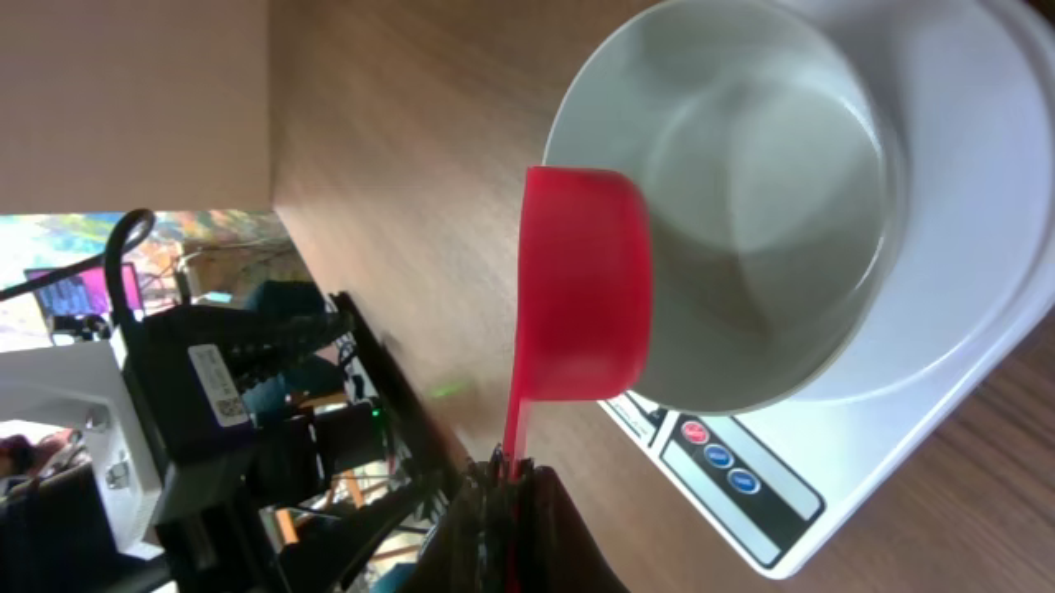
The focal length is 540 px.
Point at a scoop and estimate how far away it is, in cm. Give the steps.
Location: (584, 266)
Edge pixels: (518, 312), (648, 322)
Size in the image = √((648 - 518)² + (322 - 312)²) = 130 px
Physical size ≈ 2.8 cm
Depth = focal length × physical size / size in the image = 540 × 2.8 / 130 = 11.6 cm
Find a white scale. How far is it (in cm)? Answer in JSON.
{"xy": [775, 468], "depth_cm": 21.4}
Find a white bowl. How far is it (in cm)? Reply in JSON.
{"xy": [716, 106], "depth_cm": 18.6}
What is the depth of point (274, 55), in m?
0.78
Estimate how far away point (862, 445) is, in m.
0.18
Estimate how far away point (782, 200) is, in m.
0.17
